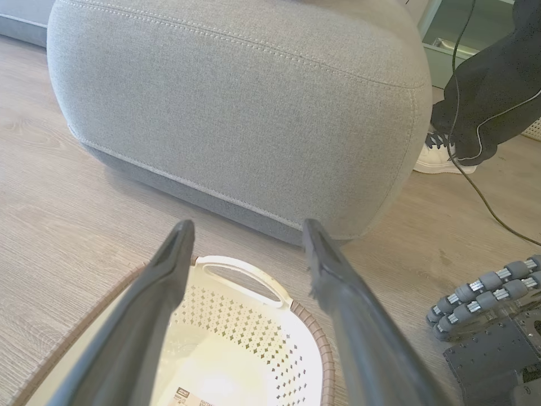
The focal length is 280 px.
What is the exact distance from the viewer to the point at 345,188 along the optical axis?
35.7 centimetres

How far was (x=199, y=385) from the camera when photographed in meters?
0.34

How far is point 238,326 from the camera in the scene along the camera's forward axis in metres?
0.36

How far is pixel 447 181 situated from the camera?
0.83 meters

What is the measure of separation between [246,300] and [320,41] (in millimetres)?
305

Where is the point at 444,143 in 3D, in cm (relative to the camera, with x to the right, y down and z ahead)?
(50.7, -17.4, 82.2)

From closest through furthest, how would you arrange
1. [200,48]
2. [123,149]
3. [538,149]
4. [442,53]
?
1. [200,48]
2. [123,149]
3. [538,149]
4. [442,53]

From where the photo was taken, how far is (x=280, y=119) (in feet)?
1.07

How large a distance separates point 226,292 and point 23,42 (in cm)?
128.8

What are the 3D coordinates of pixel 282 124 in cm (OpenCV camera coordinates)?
(1.4, -9.3, 32.9)

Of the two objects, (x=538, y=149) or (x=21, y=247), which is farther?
(x=538, y=149)

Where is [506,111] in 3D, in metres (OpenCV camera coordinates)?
(0.579, -0.224, 0.682)

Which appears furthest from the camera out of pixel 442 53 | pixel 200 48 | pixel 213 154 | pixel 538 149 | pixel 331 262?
pixel 442 53

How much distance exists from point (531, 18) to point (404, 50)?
1.544 ft

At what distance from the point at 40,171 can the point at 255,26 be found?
1.754ft

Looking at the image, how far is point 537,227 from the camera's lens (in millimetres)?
760

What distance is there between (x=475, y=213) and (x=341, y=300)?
84.5 centimetres

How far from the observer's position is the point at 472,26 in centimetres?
131.9

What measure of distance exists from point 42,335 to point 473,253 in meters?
0.82

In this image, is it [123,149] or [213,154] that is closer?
[213,154]

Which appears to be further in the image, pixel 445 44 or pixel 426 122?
pixel 445 44

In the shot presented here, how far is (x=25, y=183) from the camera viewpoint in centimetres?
51.3

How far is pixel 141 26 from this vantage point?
12.80 inches
